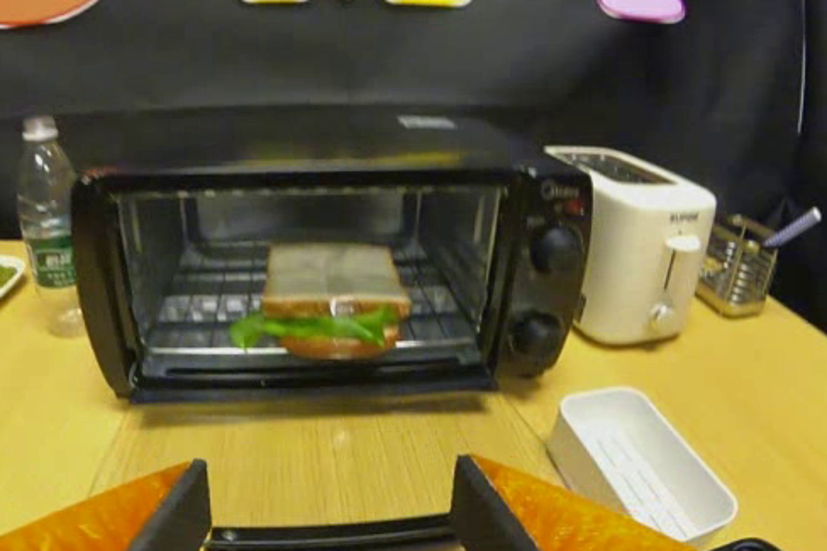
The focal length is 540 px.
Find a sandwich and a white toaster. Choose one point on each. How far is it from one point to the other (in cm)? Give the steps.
Sandwich: at (327, 314), depth ≈ 35.6 cm
White toaster: at (653, 212), depth ≈ 39.3 cm
Gap across the image ≈ 27.8 cm
Depth gap = 39.3 - 35.6 = 3.7 cm
Distance = √(gap across the image² + depth gap²) = √(27.8² + 3.7²) = 28.0 cm
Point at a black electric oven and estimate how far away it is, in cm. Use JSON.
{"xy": [207, 187], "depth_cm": 31.1}
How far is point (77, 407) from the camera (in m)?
0.364
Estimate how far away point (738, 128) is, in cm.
75.5
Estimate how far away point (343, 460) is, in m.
0.328
